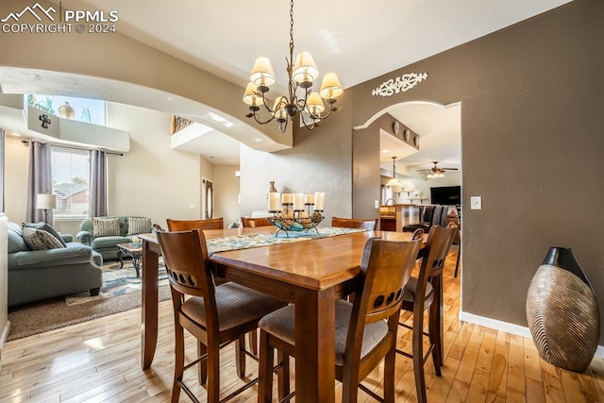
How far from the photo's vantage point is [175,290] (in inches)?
47.6

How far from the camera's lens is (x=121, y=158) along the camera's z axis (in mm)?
5953

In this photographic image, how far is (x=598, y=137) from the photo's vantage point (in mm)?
1756

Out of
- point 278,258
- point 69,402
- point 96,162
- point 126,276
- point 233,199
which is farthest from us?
point 233,199

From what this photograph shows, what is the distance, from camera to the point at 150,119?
21.0 ft

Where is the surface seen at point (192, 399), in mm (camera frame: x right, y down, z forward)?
(-485, 881, 1104)

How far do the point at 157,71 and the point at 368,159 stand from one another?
2817 millimetres

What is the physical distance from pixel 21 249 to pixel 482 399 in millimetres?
4148

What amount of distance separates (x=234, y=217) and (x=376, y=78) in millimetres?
6936

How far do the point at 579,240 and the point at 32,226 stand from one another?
6.41m

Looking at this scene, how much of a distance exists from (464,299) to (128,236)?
19.1 feet

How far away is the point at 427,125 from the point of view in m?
4.70

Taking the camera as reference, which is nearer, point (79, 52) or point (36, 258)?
point (79, 52)

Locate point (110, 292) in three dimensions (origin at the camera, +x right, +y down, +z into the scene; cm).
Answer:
(-233, 110, 302)

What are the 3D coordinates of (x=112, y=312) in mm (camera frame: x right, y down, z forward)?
(-1848, 1087, 2426)

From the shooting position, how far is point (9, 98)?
308 centimetres

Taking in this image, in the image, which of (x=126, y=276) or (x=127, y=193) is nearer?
(x=126, y=276)

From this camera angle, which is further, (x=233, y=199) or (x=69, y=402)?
(x=233, y=199)

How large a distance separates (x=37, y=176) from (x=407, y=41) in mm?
6642

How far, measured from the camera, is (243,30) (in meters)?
2.24

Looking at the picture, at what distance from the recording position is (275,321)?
1.03m

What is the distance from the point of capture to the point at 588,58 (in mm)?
1802

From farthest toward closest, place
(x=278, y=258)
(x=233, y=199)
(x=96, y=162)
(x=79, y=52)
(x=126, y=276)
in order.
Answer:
(x=233, y=199)
(x=96, y=162)
(x=126, y=276)
(x=79, y=52)
(x=278, y=258)
